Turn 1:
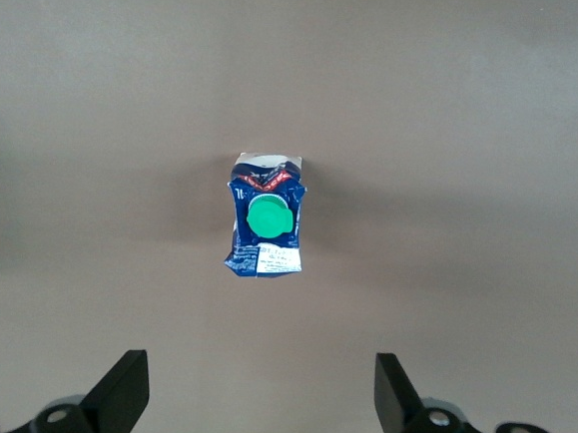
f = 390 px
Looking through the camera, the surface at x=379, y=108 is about 457 mm away.
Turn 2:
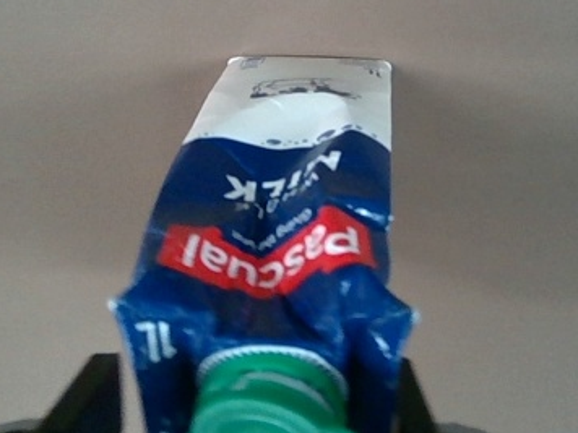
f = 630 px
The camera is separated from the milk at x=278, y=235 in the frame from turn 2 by 152 mm.
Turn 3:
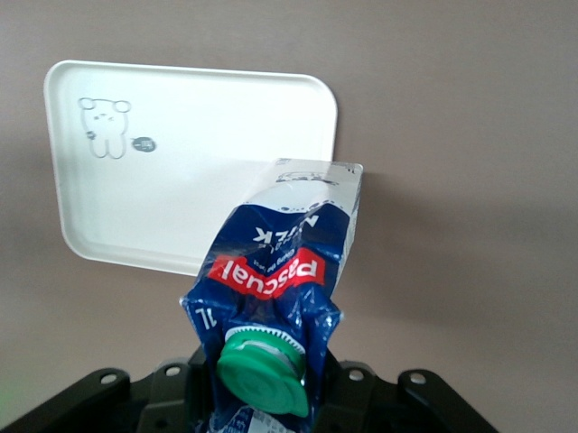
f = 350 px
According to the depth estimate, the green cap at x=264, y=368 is 112 mm from the camera.
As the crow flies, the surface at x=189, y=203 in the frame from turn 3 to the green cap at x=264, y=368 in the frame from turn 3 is 296 mm.
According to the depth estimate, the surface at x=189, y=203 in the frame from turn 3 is 382 mm from the camera.
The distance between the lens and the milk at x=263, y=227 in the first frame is 295 mm.
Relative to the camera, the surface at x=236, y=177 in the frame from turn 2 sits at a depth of 174 mm.
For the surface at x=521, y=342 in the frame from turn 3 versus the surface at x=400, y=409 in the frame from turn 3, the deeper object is the surface at x=521, y=342 in the frame from turn 3.
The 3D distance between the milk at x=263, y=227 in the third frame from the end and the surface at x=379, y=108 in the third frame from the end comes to 247 mm.
